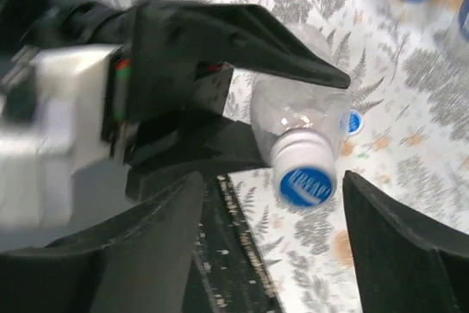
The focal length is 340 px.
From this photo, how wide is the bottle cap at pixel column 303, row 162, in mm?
29 mm
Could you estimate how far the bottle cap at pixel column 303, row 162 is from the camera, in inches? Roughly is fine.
6 in
